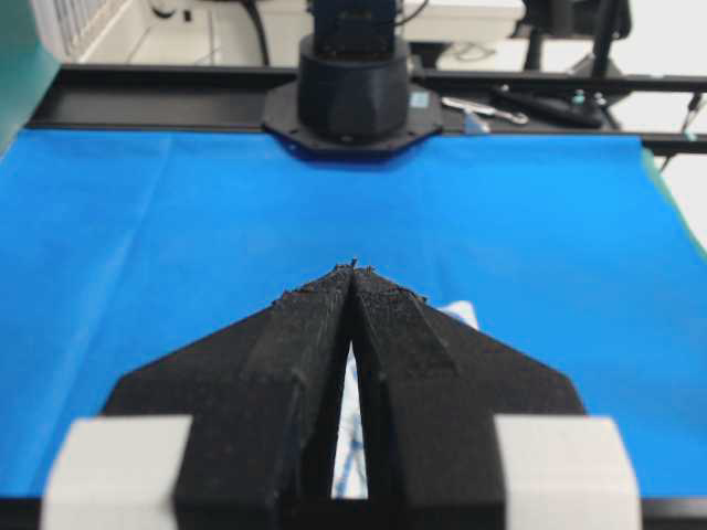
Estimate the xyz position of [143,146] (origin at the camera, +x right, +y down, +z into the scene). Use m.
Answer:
(-0.207, -0.120, 0.737)

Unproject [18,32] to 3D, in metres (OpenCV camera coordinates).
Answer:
(-0.359, -0.255, 0.781)

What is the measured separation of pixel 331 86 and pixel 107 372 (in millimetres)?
635

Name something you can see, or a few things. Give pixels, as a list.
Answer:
- towel [462, 314]

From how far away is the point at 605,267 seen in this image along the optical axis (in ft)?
1.976

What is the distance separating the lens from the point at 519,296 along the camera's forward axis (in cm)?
14.4

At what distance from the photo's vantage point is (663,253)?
2.030 feet

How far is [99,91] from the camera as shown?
0.884 m

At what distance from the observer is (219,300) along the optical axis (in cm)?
56.0

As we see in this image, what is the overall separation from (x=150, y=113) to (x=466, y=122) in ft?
1.215

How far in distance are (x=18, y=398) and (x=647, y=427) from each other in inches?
3.26

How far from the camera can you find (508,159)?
0.738 meters

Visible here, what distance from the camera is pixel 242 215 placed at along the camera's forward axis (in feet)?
2.134

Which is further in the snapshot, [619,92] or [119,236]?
[619,92]

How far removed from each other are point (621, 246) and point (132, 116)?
556mm

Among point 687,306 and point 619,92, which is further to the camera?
point 619,92

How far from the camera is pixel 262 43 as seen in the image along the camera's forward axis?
4.598ft

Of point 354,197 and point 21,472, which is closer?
point 21,472
